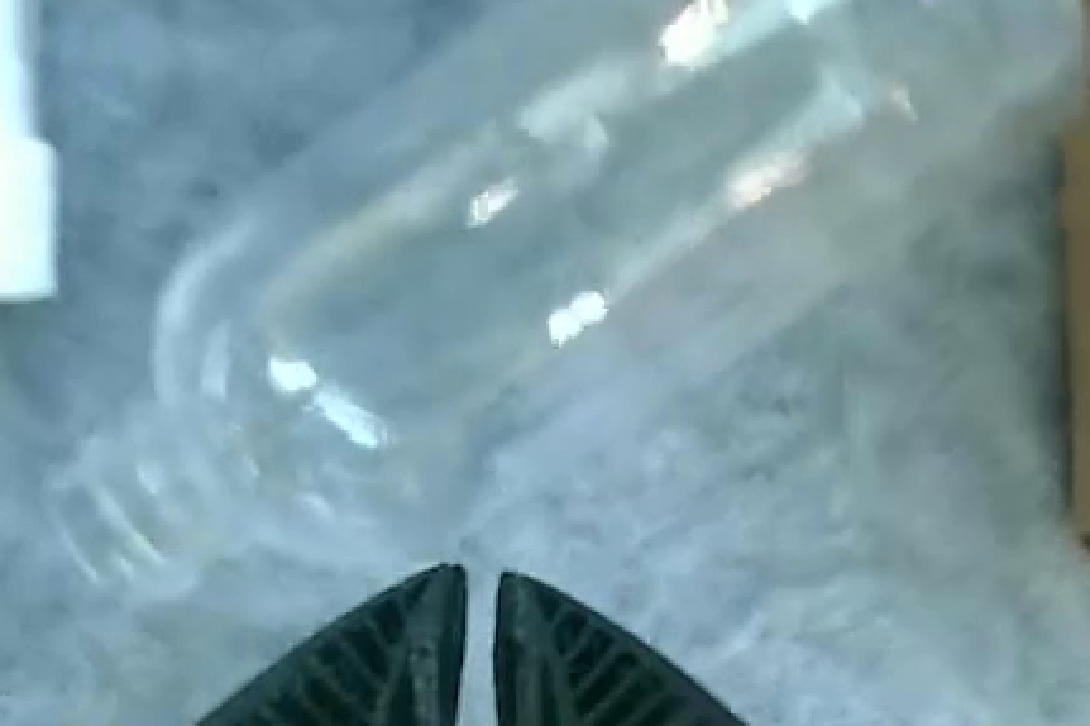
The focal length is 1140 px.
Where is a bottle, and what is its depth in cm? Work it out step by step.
Pixel: (620, 185)
Edges: (437, 58), (672, 394)
Apparent size = √((672 − 437)² + (394 − 58)²) = 410 px
True size ≈ 5.1 cm
Distance from the camera = focal length × true size ÷ apparent size = 1140 × 5.1 ÷ 410 = 14.2 cm
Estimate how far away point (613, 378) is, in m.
0.146
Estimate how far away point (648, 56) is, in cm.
14.1
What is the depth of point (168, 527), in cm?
14.3
